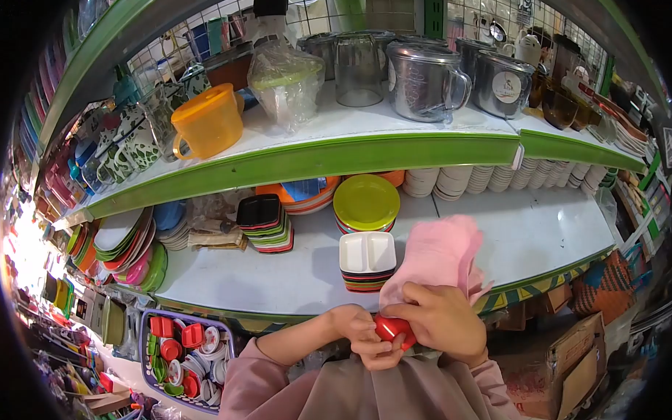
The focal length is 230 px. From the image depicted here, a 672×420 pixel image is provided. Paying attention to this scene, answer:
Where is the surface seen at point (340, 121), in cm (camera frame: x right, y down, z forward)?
(0.5, -10.3, 24.9)

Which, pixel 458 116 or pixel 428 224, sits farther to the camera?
pixel 428 224

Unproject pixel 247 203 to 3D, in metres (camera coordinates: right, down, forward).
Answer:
(-0.199, -0.015, 0.474)

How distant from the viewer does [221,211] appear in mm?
497

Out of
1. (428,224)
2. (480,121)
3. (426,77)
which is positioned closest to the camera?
(426,77)

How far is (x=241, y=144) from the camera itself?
25.1 centimetres

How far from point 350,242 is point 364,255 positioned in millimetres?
38

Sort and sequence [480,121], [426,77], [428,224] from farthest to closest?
[428,224], [480,121], [426,77]

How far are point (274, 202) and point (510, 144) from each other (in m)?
0.442

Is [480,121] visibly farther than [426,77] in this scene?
Yes

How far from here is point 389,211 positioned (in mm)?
482

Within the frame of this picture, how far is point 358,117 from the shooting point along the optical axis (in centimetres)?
25.2

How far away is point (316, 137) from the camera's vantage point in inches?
9.22

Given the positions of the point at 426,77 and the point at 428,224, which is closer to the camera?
the point at 426,77

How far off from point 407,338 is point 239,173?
30.6cm

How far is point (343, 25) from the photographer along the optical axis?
0.400 m

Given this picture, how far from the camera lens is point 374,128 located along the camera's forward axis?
23.1 centimetres

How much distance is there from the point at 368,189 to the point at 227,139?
0.319 meters

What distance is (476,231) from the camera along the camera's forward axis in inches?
12.47

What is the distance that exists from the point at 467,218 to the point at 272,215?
1.231ft

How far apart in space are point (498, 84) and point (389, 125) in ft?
0.539

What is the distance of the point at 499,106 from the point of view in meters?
0.225

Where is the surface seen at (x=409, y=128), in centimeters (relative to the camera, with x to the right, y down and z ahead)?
(7.9, -8.9, 22.5)
